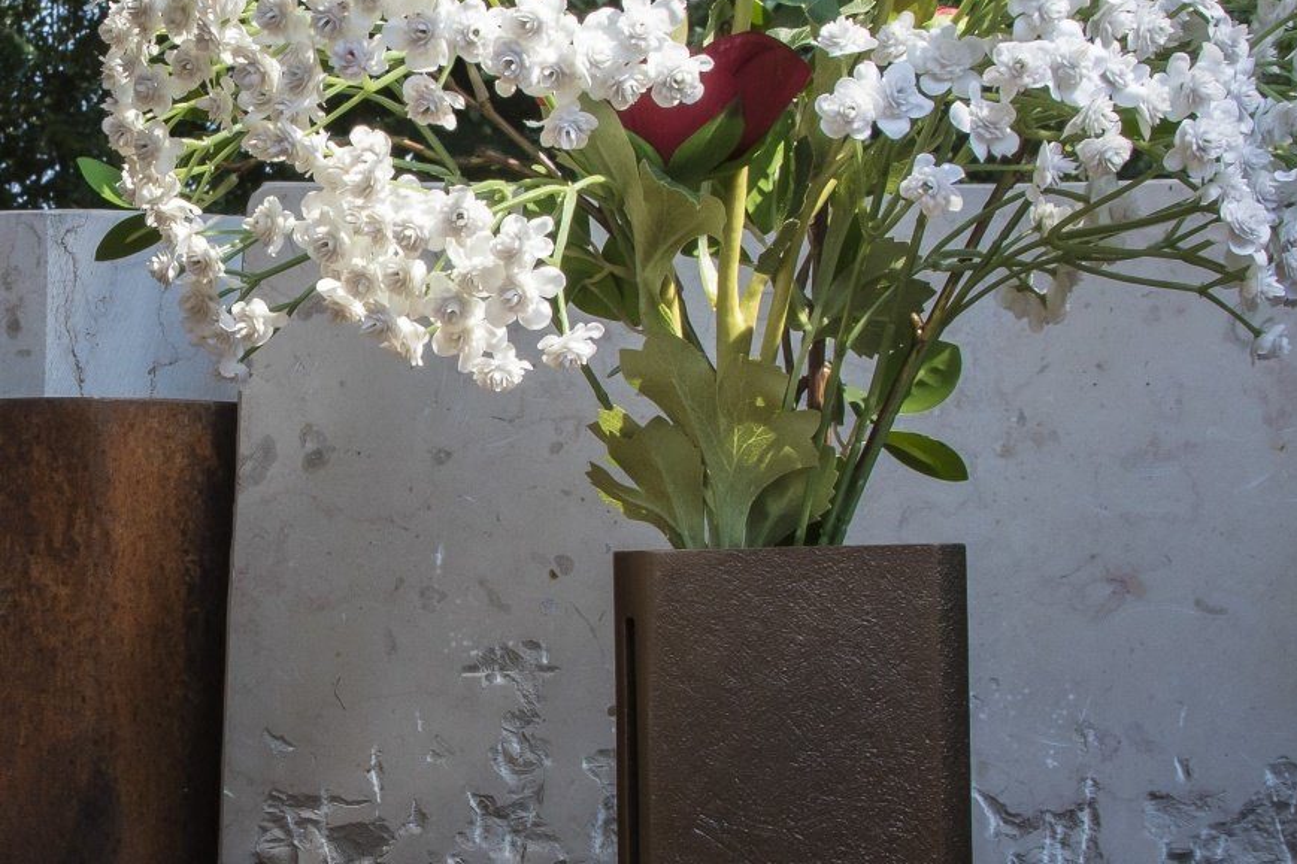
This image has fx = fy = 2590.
Question: the depth at the flower arrangement? Report lengths in mm. Answer in a sentence.
Answer: The camera is 738 millimeters from the flower arrangement.

Question: the depth at the green leaf at <727, 426>? Report lengths in mm. Answer in a sentence.
Answer: The camera is 755 millimeters from the green leaf at <727, 426>.

Question: the depth at the white flower cluster at <370, 35>? Report lengths in mm. Answer in a sentence.
Answer: The camera is 732 millimeters from the white flower cluster at <370, 35>.

Question: the depth at point <108, 531>? Report lengths in mm. Answer in a sentence.
Answer: The camera is 1077 millimeters from point <108, 531>.

Question: the depth at point <993, 603>? Report lengths in mm. Answer in a sentence.
Answer: The camera is 1093 millimeters from point <993, 603>.

Question: the depth at point <1276, 609>? Report lengths in mm. Answer in a sentence.
Answer: The camera is 1081 millimeters from point <1276, 609>.

